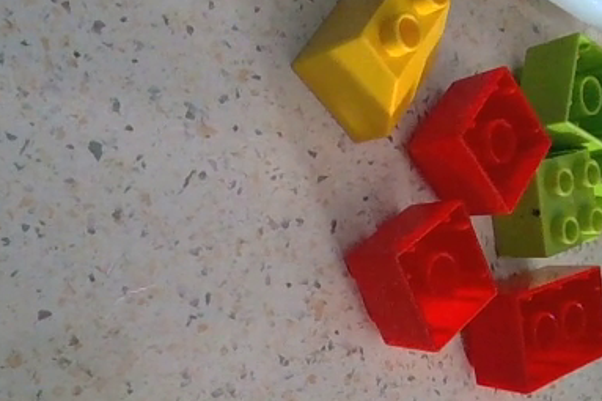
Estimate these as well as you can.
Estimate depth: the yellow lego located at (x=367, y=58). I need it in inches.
6 in
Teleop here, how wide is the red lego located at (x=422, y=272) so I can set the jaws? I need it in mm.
36 mm
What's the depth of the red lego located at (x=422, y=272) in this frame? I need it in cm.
17 cm
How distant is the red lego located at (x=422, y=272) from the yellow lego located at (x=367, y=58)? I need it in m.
0.06 m
